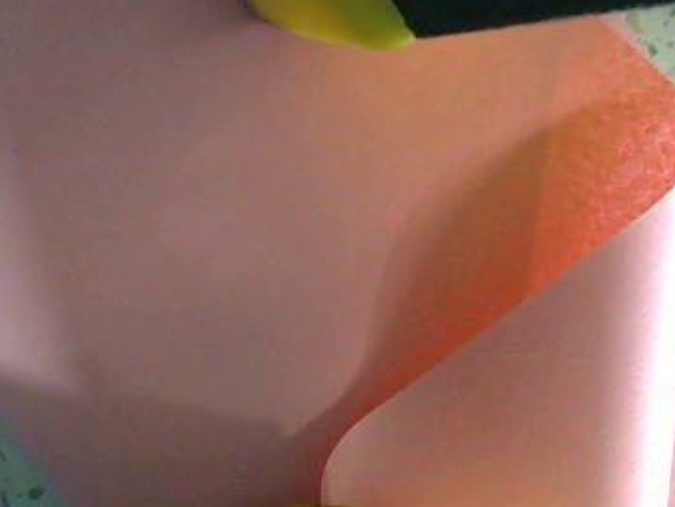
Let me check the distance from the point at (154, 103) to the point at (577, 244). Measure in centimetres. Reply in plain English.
The point at (154, 103) and the point at (577, 244) are 6.0 centimetres apart.
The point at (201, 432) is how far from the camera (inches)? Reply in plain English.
The estimated depth of the point at (201, 432) from the camera is 3.7 inches.
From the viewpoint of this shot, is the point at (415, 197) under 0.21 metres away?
yep
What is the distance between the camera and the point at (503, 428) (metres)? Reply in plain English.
The distance from the camera to the point at (503, 428) is 0.096 metres.
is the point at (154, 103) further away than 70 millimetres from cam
yep
